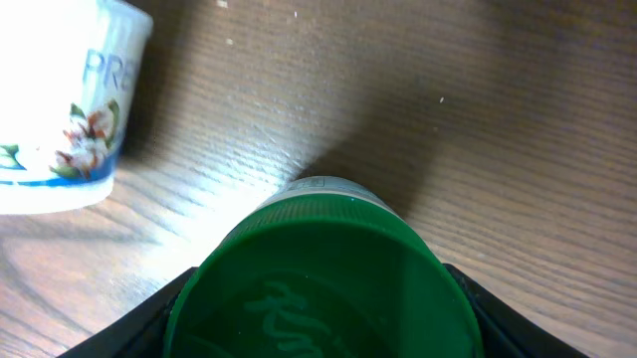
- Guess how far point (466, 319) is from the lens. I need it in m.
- Looks like 0.062 meters.
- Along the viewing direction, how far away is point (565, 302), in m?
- It's about 0.154 meters away.
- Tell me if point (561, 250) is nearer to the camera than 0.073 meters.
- No
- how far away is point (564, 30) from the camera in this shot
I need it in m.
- Roughly 0.138 meters from the viewpoint.
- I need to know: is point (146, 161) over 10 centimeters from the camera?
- Yes
